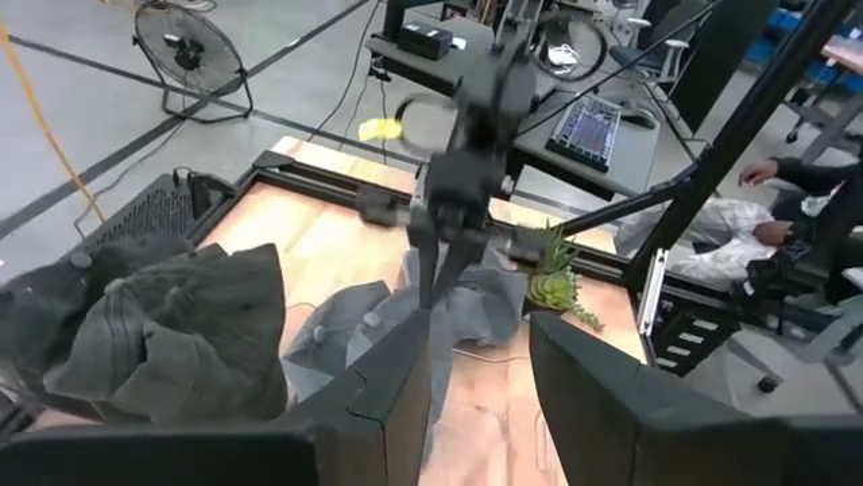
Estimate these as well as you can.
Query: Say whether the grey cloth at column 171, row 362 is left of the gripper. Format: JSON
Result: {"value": true}
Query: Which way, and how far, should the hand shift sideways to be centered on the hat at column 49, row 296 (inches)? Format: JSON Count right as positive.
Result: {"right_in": -13}
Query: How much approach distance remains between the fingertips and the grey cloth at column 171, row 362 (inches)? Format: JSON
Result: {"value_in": 8}
